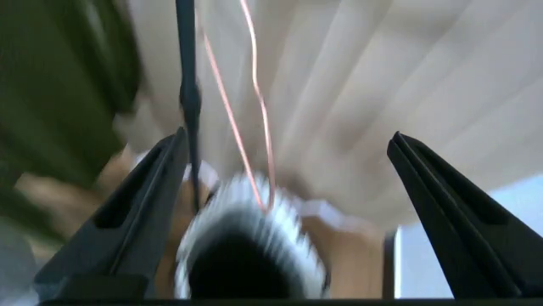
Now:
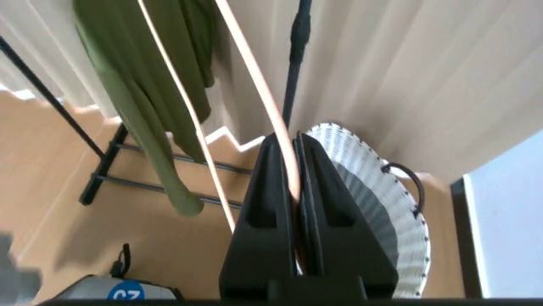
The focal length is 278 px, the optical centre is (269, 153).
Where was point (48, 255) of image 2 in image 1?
out of view
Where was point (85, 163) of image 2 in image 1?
out of view
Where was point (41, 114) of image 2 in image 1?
out of view
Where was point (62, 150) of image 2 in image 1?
out of view
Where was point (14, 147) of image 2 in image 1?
out of view
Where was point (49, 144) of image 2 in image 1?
out of view
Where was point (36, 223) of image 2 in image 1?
out of view
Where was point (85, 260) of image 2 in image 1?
out of view
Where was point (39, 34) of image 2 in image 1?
out of view
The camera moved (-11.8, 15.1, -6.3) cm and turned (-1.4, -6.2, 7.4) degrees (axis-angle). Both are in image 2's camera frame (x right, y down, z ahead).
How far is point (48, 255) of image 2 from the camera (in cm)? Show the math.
Same point in image 1: out of view, so can't triangulate
Depth by eye ≈ 99.0 cm
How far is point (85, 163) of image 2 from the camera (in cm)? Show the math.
Same point in image 1: out of view, so can't triangulate
Depth by eye ≈ 114.7 cm
